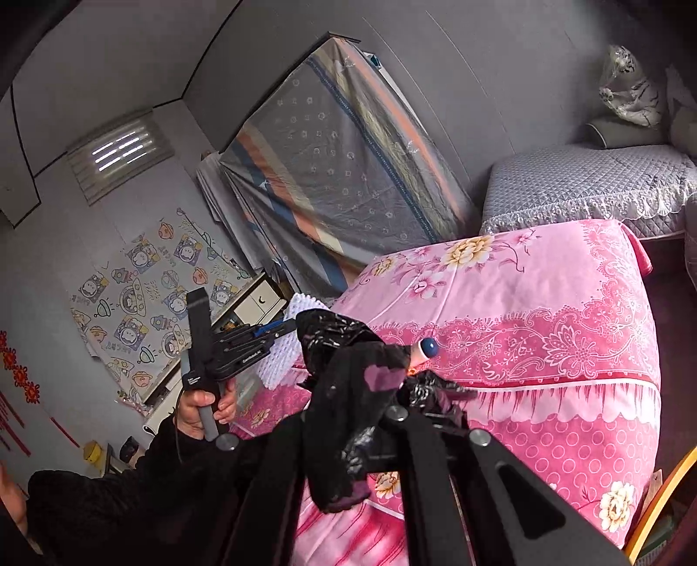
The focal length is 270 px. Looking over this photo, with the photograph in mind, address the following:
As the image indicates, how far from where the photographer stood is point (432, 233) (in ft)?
4.912

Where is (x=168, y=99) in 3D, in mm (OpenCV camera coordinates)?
(-2167, -2376, 2007)

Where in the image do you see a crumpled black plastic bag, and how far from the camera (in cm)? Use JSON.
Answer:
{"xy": [344, 382], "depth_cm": 9.2}

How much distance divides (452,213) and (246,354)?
1.401 metres

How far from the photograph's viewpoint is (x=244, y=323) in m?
2.447

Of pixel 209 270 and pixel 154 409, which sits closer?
pixel 154 409

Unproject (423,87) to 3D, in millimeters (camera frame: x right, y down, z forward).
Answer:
(503, -1394, 1328)

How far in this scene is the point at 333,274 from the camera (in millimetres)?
2137

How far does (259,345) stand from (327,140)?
1483mm

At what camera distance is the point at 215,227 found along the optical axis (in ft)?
8.161

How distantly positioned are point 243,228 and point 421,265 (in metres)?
2.206

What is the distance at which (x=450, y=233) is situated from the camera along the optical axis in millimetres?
1439

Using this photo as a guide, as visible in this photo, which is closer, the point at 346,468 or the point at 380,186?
the point at 346,468

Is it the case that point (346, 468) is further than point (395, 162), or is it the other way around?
point (395, 162)

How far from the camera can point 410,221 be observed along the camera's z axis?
1.529 meters

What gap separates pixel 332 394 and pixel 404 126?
1.480 m

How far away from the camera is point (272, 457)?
0.065m

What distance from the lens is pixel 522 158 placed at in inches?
47.90
